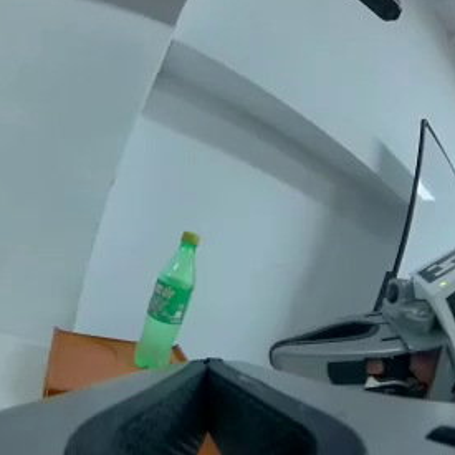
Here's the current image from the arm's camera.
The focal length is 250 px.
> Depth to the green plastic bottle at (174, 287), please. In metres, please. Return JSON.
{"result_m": 0.373}
